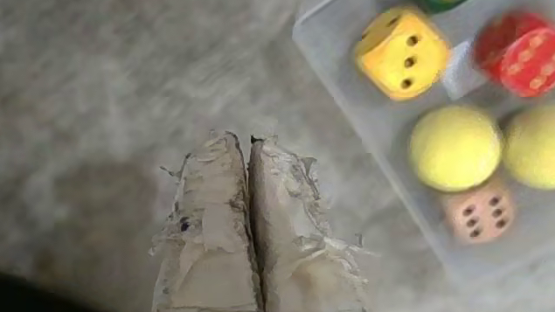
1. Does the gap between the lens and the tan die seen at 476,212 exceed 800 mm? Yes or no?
no
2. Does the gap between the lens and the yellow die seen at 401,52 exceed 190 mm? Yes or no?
yes
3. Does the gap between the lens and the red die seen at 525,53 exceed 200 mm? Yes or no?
yes
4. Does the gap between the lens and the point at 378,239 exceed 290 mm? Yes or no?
yes
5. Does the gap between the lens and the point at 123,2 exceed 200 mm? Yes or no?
yes
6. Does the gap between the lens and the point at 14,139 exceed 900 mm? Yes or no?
no
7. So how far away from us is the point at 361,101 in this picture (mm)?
465
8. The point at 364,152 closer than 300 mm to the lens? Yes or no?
no
